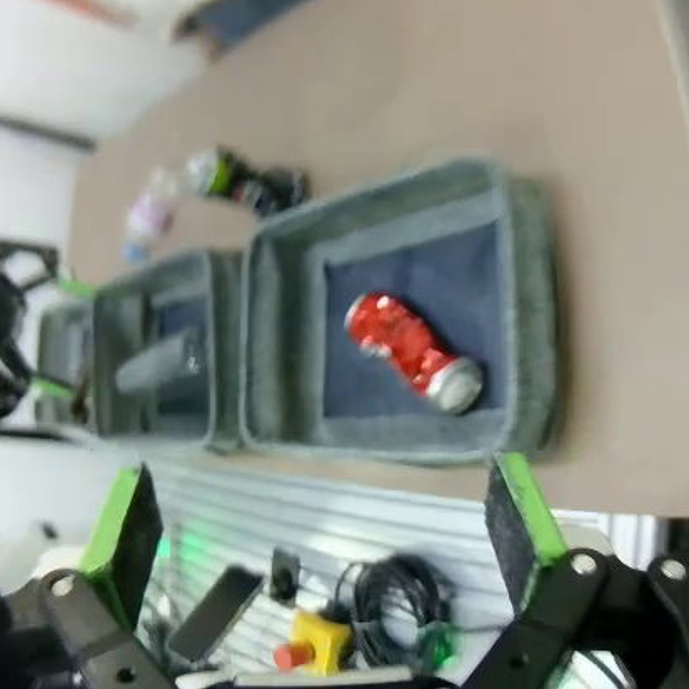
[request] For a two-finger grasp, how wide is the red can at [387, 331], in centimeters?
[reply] about 4.3 cm
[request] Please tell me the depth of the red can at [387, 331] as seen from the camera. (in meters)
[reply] about 0.504 m
